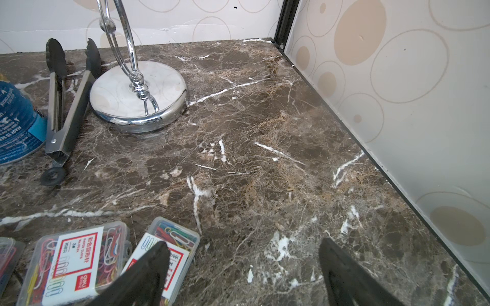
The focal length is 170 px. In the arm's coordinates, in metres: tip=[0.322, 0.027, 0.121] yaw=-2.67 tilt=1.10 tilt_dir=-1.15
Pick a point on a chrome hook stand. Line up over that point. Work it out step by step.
Chrome hook stand: pixel (121, 97)
Going straight down, the gripper lands at: (233, 267)
Offset right in the picture ≈ -0.183 m
Offset up in the picture ≈ 0.199 m
Picture right, in the arm's axes = (cos(yaw), sin(yaw)) = (cos(-2.67), sin(-2.67)) = (-0.891, -0.454)
Picture up, in the arm's axes = (-sin(yaw), cos(yaw)) = (0.454, -0.891)
Move = offset right · picture right + offset up · picture up = -0.183 · (-0.891, -0.454) + 0.199 · (0.454, -0.891) = (0.253, -0.094) m
Target = tip + move = (0.322, 0.027) + (0.253, -0.094) = (0.575, -0.067) m
Length of the move = √(0.253² + (-0.094)²) = 0.270 m
Lined up before moving (within 0.02 m)? 0.270 ≥ 0.02, so no
